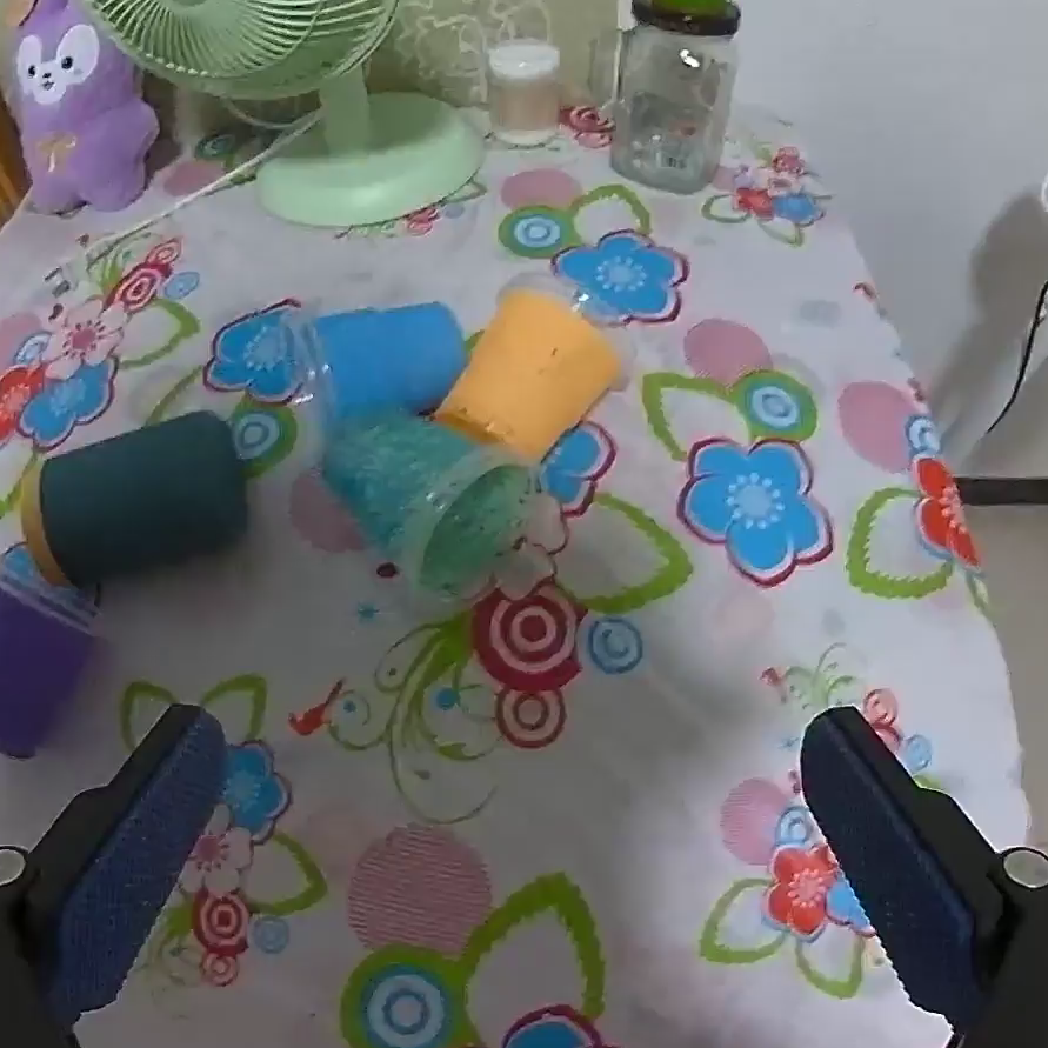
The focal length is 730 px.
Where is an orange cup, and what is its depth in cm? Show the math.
Pixel: (547, 355)
Endpoints: (478, 337), (596, 401)
Size in the image = √((596 − 478)² + (401 − 337)²) = 134 px
True size ≈ 6.3 cm
Distance = focal length × true size ÷ size in the image = 730 × 6.3 ÷ 134 = 34.3 cm
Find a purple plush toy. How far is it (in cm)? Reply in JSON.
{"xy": [89, 133], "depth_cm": 44.6}
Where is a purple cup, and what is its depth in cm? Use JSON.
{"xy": [31, 642], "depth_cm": 24.9}
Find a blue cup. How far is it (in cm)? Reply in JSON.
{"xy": [364, 361], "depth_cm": 32.5}
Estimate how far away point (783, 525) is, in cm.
34.3
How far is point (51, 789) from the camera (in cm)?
27.7
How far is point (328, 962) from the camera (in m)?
0.245
